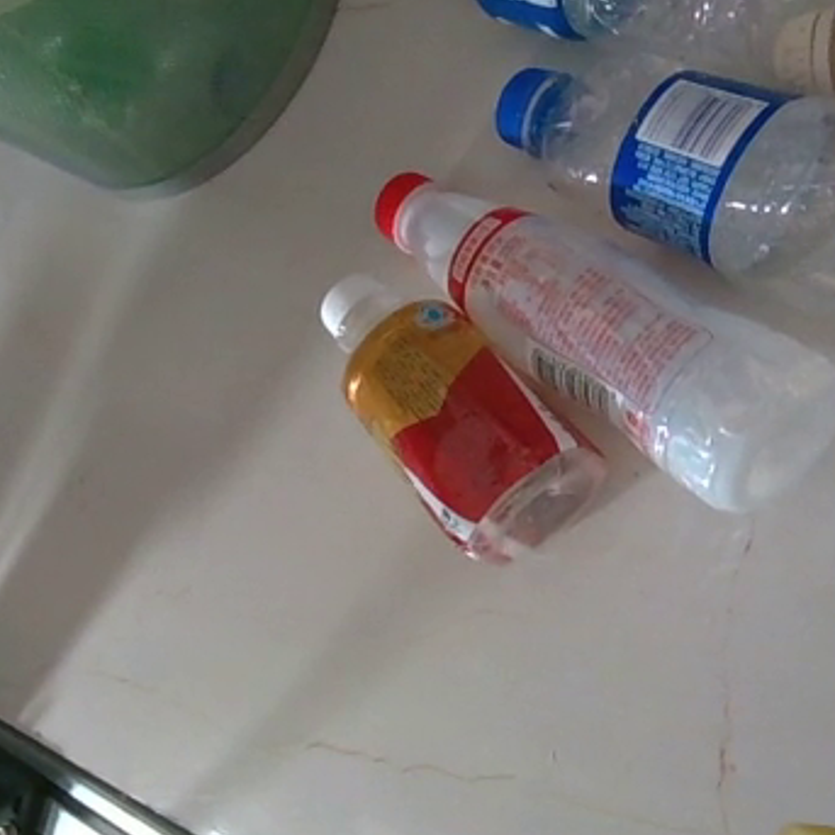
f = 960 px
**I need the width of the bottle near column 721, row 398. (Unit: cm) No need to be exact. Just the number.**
5

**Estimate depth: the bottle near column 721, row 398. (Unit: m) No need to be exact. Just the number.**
0.28

